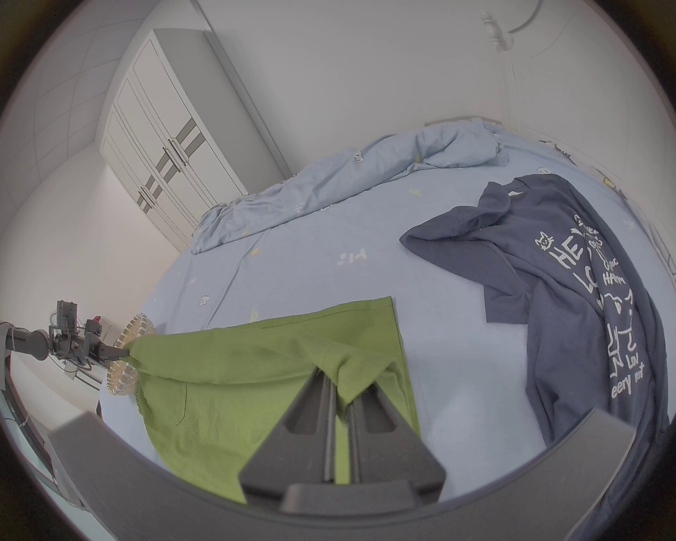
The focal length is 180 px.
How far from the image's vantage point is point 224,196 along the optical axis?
115.6 centimetres

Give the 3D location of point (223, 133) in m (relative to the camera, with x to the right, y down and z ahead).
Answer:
(-0.751, -0.901, 0.890)

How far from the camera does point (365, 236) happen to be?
1.101 feet

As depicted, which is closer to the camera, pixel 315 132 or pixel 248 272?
pixel 248 272

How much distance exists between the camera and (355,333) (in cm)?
20.0

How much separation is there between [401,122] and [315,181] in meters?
1.06

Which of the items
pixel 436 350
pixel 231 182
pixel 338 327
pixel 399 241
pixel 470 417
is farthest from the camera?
pixel 231 182

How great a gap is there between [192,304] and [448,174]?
0.78 meters

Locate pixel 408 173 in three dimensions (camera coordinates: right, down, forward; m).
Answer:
(0.203, -0.277, 0.464)

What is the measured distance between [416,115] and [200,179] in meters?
1.62

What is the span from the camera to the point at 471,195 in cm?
30.0

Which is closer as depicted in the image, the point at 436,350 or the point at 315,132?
the point at 436,350

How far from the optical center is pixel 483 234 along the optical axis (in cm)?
20.4

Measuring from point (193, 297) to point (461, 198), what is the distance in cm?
74.1

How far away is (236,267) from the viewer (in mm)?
460

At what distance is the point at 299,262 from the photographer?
36.0cm

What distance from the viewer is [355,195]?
19.11 inches

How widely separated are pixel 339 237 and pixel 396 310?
8.12 inches

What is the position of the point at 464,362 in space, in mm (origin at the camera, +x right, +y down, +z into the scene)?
(124, 89, 142)

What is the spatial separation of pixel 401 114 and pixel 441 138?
36.28 inches

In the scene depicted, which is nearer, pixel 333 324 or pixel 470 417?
pixel 470 417

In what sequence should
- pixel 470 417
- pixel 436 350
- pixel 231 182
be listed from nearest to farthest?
pixel 470 417 → pixel 436 350 → pixel 231 182

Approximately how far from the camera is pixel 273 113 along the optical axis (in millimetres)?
1090
